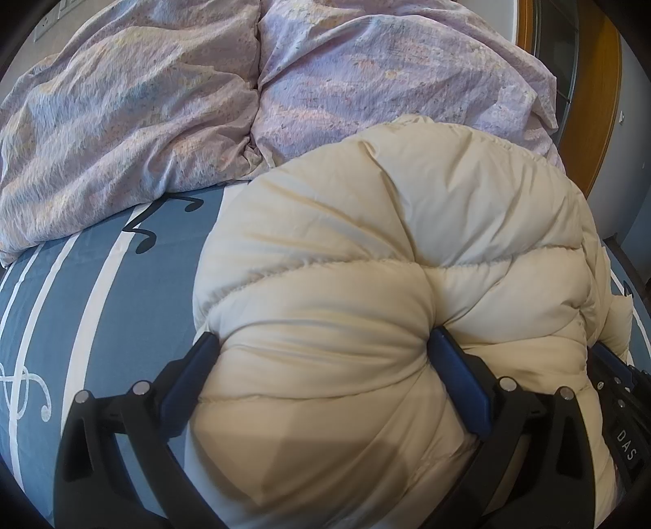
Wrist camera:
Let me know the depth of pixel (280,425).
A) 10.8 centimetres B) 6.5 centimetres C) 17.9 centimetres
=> B
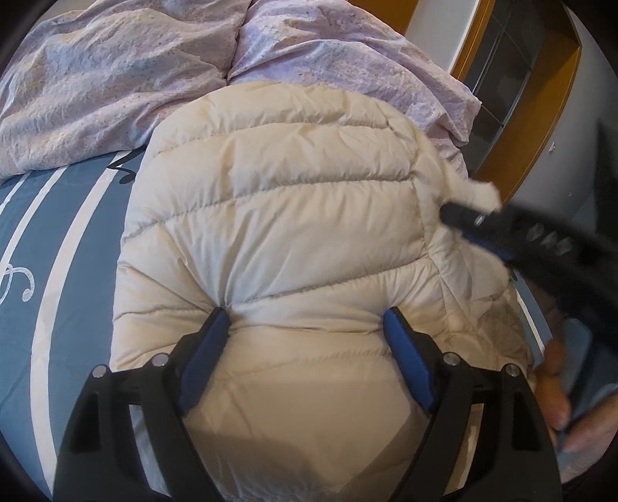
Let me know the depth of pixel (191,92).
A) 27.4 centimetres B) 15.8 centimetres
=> A
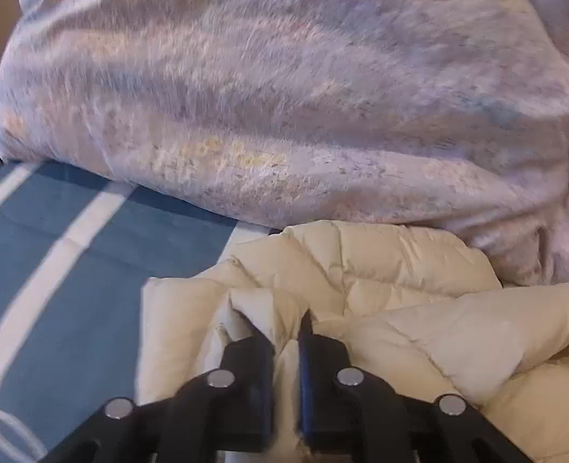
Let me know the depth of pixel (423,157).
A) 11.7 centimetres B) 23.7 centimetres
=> B
